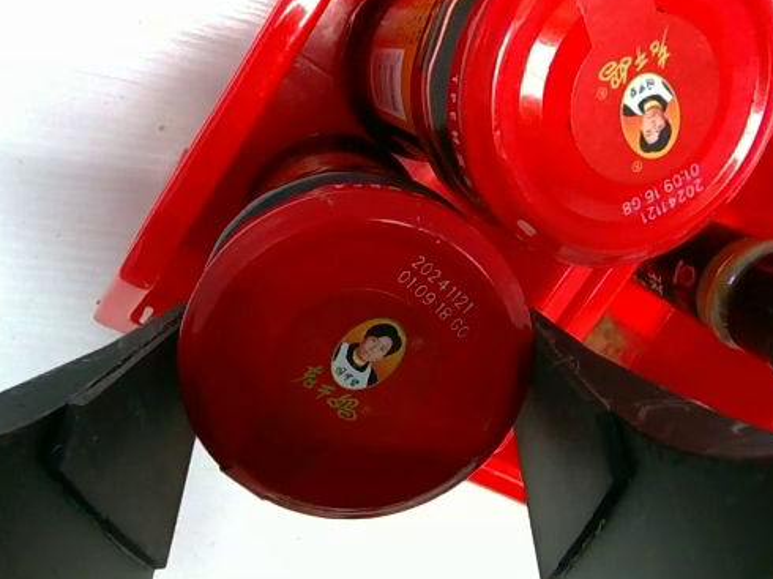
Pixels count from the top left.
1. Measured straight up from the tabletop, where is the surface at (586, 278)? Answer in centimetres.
approximately 7.5 cm
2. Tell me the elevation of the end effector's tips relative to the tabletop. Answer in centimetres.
approximately 10.1 cm
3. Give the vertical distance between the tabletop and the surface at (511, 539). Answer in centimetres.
approximately 0.0 cm
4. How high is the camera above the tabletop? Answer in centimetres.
approximately 23.5 cm
